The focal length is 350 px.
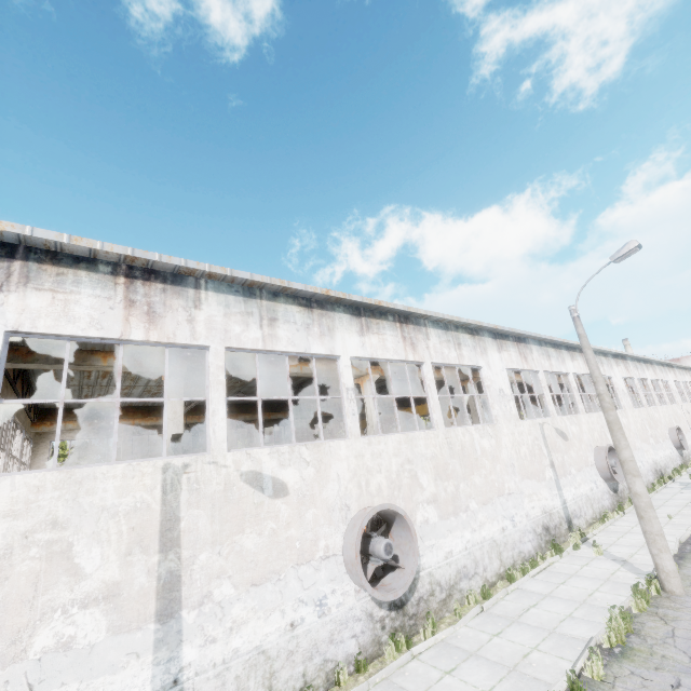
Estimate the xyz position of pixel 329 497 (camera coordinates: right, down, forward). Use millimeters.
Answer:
(-423, 4096, 9328)

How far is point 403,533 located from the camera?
9.98m

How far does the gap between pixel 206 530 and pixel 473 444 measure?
10.3 m

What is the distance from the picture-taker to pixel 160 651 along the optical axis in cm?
634

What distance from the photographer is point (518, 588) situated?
1147cm

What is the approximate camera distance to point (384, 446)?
1103 cm

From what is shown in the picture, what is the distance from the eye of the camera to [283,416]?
2602cm

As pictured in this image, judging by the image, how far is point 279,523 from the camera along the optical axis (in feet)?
27.3

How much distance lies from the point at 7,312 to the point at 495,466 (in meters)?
15.7

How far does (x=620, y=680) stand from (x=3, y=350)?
13597mm

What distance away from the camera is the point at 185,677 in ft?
21.1

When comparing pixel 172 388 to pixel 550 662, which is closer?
pixel 550 662

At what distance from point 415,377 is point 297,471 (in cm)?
985

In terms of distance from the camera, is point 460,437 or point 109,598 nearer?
point 109,598

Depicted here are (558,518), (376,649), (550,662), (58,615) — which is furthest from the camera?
(558,518)

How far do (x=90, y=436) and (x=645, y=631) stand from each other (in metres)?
26.3

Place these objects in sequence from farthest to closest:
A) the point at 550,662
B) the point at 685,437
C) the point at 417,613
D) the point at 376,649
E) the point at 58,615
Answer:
the point at 685,437 → the point at 417,613 → the point at 376,649 → the point at 550,662 → the point at 58,615

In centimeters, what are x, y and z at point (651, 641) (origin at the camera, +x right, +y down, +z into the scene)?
(700, 678, 790)

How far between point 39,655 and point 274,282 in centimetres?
860

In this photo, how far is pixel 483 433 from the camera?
14.4m

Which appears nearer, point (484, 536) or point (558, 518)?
point (484, 536)

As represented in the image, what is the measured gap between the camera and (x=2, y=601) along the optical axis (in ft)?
17.8

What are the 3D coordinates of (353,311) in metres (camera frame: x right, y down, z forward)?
(0.28, -1.20, 12.15)
